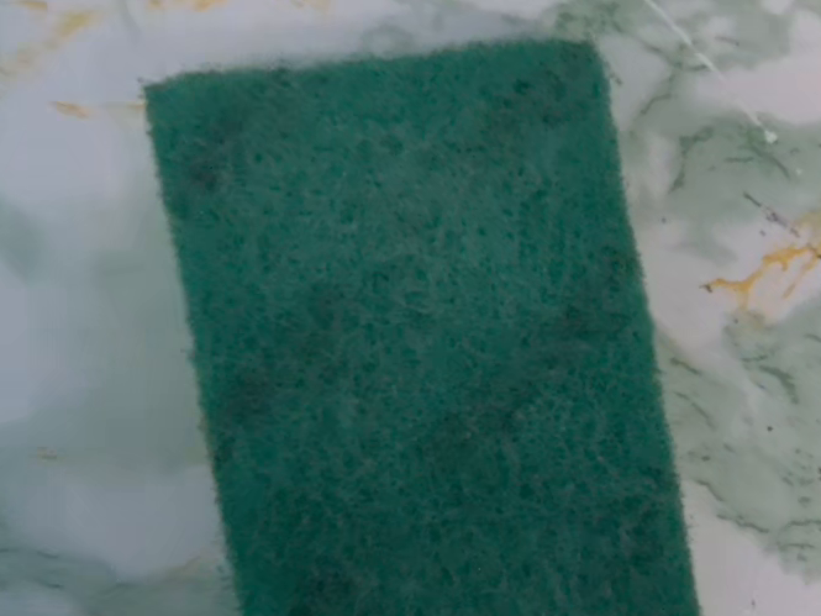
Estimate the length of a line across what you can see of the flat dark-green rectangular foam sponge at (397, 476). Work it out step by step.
Real size ≈ 6.9 cm
Opposite edges: (220, 507), (668, 429)
Apparent size = √((668 − 220)² + (507 − 429)²) = 455 px
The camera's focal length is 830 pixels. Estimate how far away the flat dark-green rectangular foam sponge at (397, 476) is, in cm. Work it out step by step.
Distance from the camera = focal length × real size / apparent size = 830 × 6.9 / 455 = 12.6 cm
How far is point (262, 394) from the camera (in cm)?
12.3
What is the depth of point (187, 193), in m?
0.121
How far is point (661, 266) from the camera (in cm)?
15.3
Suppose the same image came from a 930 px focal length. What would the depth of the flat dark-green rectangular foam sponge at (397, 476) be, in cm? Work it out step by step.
Distance from the camera = focal length × real size / apparent size = 930 × 6.9 / 455 = 14.1 cm
